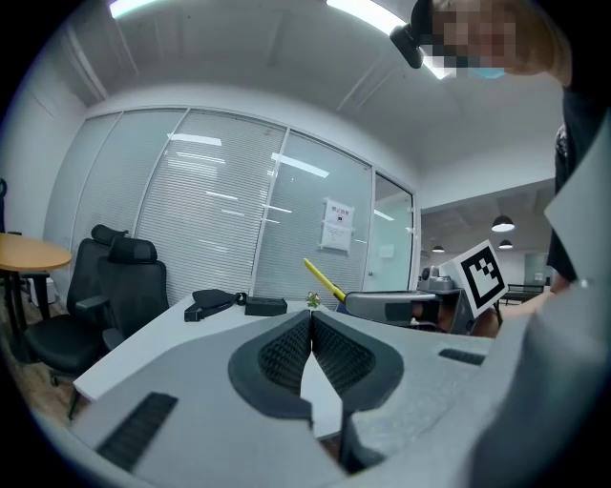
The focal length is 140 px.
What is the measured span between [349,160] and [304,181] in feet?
2.101

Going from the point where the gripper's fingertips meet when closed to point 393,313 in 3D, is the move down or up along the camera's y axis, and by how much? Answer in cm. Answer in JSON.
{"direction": "down", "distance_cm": 2.4}

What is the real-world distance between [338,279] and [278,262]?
57.2cm

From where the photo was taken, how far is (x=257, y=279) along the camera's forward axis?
3.464 ft

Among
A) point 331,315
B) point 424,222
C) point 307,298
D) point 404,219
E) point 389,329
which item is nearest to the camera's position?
point 389,329

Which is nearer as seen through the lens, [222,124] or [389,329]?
[389,329]

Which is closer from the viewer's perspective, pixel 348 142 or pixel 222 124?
pixel 222 124

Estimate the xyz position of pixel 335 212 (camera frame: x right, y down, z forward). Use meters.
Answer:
(0.264, -0.279, 1.304)

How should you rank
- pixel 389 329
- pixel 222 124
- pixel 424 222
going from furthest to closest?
pixel 424 222
pixel 222 124
pixel 389 329

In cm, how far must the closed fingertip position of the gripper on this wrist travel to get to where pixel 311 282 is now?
112.6

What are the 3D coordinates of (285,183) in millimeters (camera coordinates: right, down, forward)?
(-180, -502, 1171)

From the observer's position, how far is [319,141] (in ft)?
4.246

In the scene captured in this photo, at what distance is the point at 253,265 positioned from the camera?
104.2 cm

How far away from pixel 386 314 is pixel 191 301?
954 mm

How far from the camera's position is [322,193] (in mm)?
1279

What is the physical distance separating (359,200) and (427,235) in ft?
11.744

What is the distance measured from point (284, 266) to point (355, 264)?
697 millimetres

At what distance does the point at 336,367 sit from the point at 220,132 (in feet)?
5.257

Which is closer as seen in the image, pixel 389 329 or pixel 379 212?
pixel 389 329

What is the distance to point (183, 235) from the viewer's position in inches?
34.47

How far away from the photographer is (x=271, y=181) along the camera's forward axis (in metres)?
1.125

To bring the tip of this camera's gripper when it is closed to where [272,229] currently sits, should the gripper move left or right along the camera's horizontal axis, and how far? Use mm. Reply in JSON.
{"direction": "left", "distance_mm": 280}

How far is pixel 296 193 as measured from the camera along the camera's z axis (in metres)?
1.198

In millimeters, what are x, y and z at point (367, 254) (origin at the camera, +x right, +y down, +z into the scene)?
(609, 122, 1397)

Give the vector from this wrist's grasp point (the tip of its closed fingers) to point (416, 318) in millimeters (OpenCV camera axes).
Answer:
(111, 31, 13)

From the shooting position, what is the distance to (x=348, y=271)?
132.7 centimetres

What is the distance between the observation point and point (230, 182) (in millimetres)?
1014
